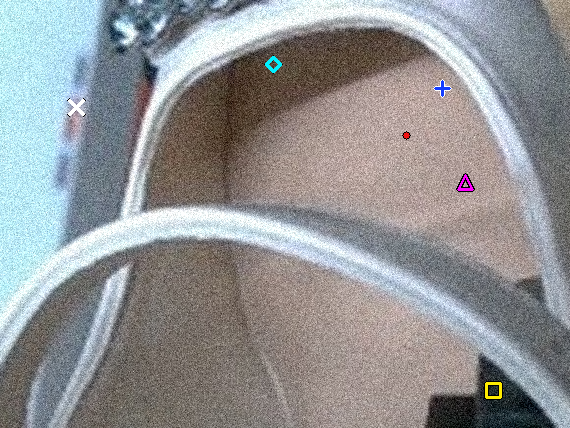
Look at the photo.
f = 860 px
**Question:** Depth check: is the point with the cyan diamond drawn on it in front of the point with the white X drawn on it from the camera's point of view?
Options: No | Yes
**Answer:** Yes

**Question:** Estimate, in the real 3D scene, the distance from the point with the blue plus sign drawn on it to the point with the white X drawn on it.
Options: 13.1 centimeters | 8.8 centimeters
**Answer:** 8.8 centimeters

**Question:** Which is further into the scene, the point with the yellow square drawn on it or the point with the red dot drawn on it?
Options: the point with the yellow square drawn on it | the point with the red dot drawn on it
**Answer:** the point with the red dot drawn on it

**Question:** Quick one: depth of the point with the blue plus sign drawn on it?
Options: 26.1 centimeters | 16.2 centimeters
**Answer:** 16.2 centimeters

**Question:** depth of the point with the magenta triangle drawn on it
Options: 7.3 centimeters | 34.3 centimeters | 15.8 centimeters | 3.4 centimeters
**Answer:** 15.8 centimeters

